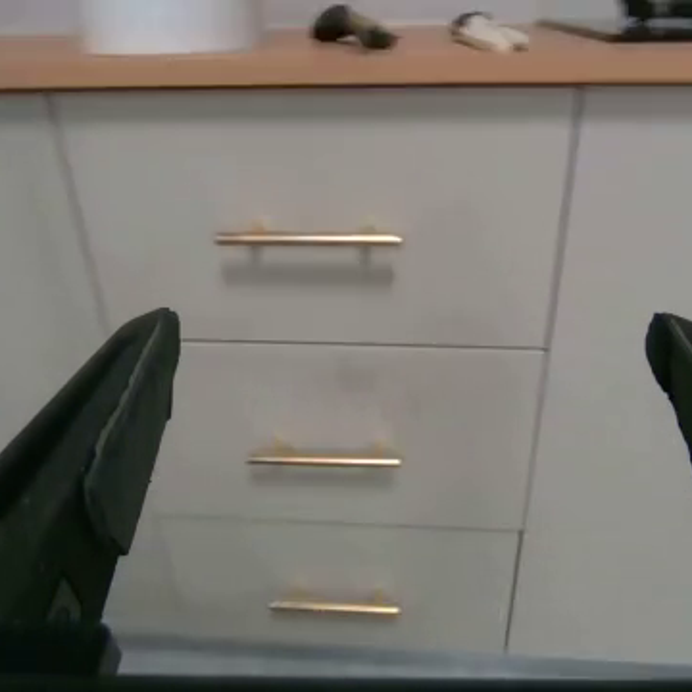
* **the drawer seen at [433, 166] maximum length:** 380 millimeters.
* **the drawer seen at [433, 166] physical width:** 207 millimeters.
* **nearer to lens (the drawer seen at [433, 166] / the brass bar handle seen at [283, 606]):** The drawer.
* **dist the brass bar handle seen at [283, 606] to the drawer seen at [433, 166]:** 561 millimeters.
